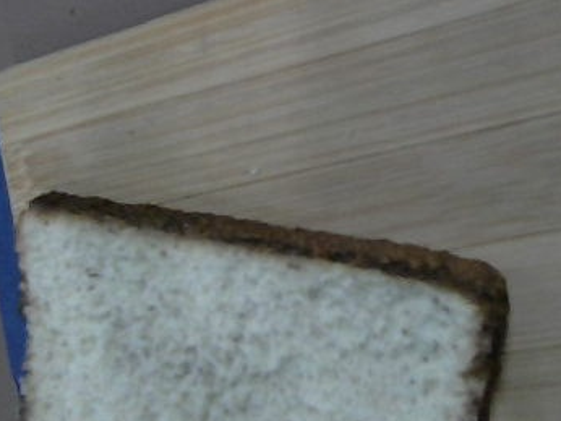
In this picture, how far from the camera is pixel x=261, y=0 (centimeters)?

16.8 centimeters

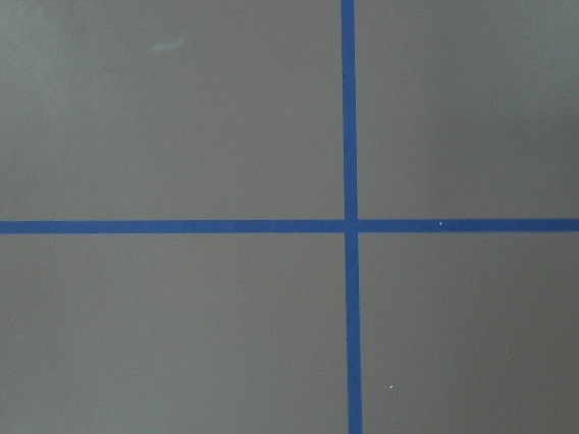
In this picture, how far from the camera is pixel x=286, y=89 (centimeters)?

36.3 centimeters

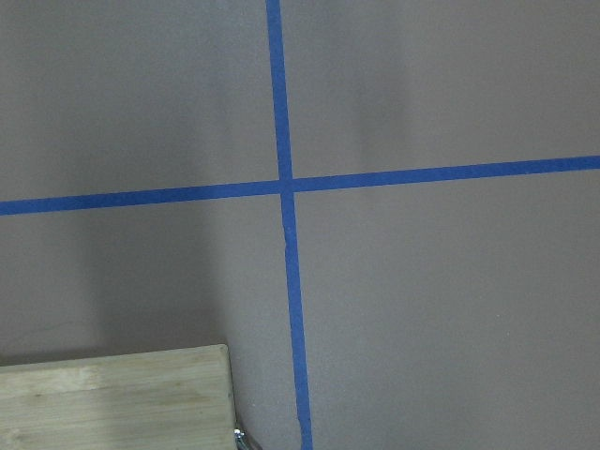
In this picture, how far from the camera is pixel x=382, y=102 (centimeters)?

31.5 centimeters

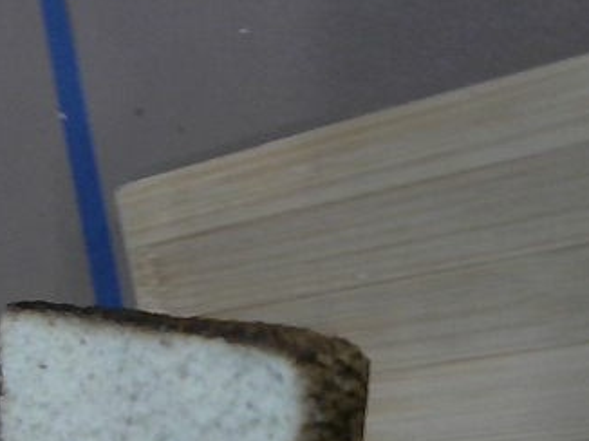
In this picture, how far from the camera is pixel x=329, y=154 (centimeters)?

22.6 centimeters

